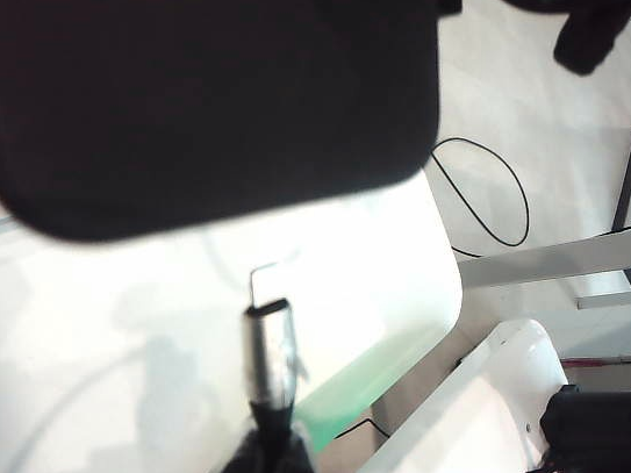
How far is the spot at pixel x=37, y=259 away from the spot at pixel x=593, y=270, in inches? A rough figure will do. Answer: About 34 inches apart.
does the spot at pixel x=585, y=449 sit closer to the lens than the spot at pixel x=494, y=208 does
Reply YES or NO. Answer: YES
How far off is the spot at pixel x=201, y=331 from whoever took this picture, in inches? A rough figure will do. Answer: Its depth is about 12 inches.
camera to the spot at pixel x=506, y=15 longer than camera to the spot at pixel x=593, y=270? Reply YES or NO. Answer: YES
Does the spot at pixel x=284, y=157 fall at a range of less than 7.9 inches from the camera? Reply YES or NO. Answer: YES
